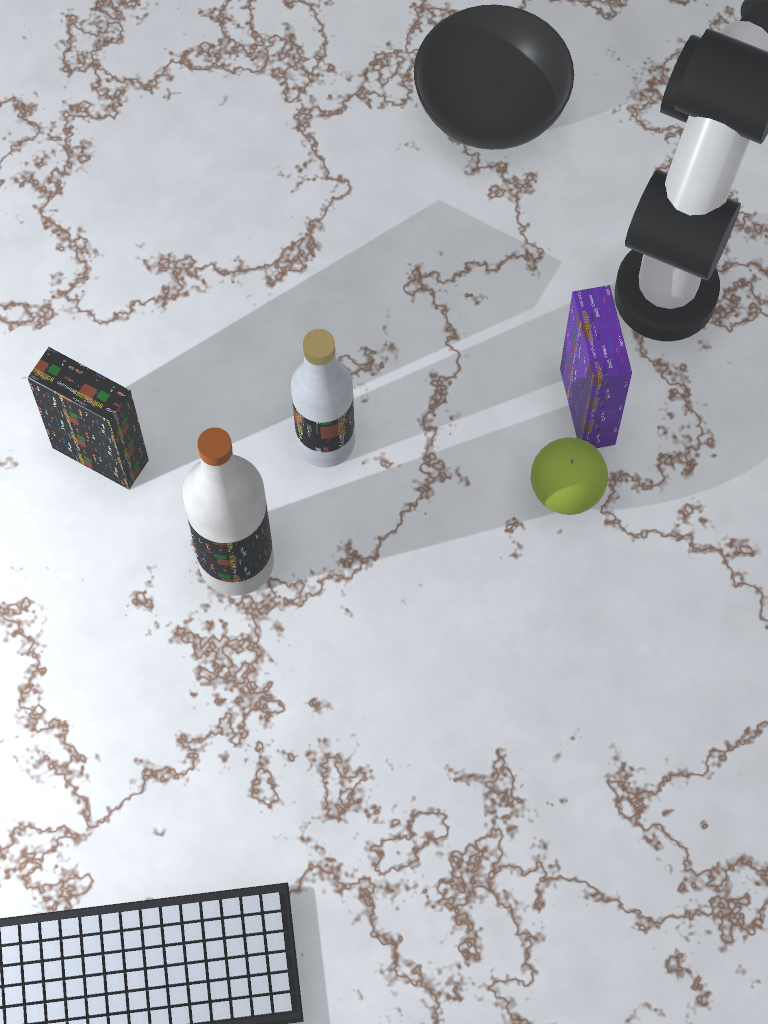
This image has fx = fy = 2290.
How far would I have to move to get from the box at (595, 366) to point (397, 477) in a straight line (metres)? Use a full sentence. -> Between the box at (595, 366) and point (397, 477), the distance is 0.26 m.
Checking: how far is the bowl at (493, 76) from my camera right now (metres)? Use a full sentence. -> From the lens, the bowl at (493, 76) is about 2.50 m away.
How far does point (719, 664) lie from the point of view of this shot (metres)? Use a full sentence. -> The camera is separated from point (719, 664) by 2.26 m.
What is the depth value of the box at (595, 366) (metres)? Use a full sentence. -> The z-distance from the camera to the box at (595, 366) is 2.18 m.
